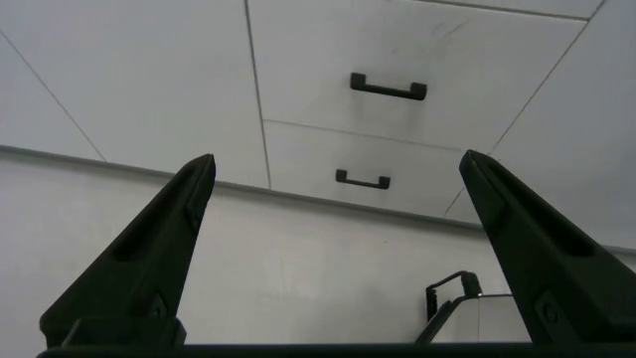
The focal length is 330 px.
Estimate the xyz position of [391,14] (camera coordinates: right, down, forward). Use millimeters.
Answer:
(79, -186, 350)

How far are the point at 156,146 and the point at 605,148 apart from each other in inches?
29.06

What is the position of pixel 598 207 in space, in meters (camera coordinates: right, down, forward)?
(0.509, 0.036, 0.588)

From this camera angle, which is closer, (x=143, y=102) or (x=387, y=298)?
(x=143, y=102)

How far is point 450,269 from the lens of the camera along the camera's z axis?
725 mm

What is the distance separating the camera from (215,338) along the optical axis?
0.616m

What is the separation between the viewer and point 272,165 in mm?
617

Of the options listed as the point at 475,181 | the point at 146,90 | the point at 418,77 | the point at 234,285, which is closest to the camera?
the point at 475,181

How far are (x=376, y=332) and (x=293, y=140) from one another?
40.4 cm

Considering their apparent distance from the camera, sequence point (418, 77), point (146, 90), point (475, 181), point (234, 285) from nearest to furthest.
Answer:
1. point (475, 181)
2. point (418, 77)
3. point (146, 90)
4. point (234, 285)

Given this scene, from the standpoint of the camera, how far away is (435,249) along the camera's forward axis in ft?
2.459

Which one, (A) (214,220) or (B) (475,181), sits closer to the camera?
(B) (475,181)

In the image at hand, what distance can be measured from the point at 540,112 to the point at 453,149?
121 millimetres

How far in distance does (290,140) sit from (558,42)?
0.374 meters

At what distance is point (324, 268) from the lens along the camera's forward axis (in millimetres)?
703

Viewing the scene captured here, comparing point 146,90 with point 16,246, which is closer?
point 146,90

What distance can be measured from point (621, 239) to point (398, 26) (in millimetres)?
672

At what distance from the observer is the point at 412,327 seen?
0.653 metres

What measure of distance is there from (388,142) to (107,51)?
16.78 inches

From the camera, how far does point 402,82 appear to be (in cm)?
41.9

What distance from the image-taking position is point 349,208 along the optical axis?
0.787 meters

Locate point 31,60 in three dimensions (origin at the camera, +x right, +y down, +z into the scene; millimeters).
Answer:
(-434, -193, 491)

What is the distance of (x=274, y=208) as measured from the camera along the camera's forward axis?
773 mm
